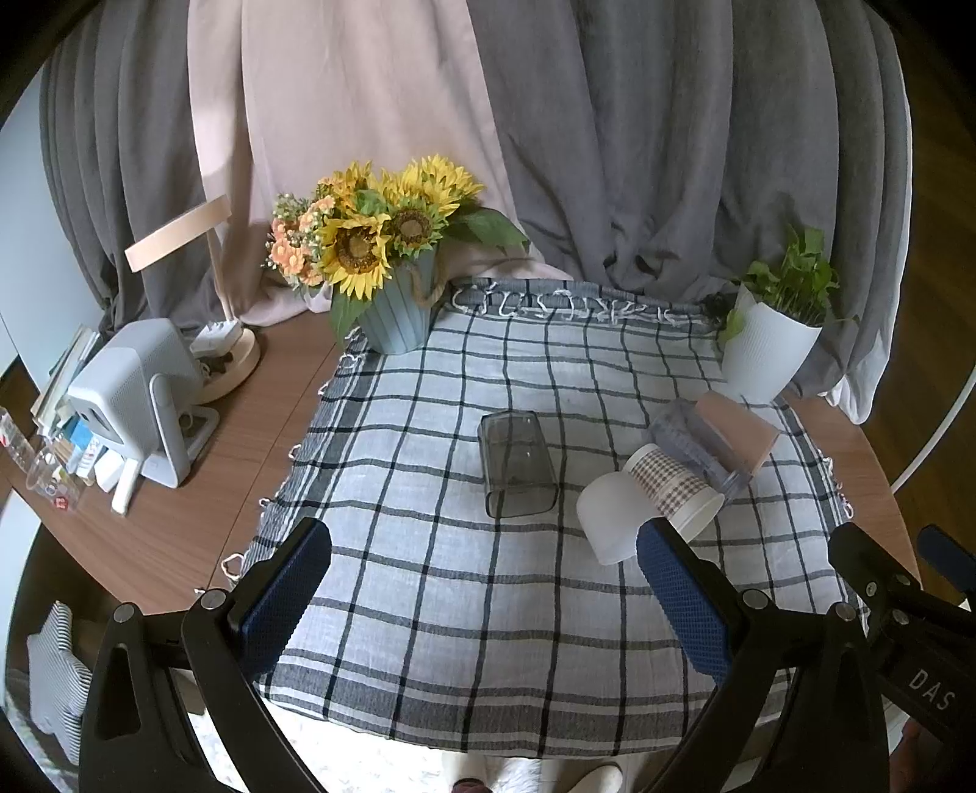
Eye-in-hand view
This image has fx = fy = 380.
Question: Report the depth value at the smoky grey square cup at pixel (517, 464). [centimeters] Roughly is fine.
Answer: 39 centimeters

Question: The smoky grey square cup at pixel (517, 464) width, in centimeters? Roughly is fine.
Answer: 7 centimeters

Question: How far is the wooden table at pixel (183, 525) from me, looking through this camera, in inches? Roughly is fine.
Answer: 13 inches

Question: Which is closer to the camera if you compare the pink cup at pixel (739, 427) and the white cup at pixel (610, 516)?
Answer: the white cup

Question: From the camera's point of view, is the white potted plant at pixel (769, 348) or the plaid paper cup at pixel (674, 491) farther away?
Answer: the white potted plant

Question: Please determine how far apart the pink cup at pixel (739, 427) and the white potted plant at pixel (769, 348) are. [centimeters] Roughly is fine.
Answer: 15 centimeters

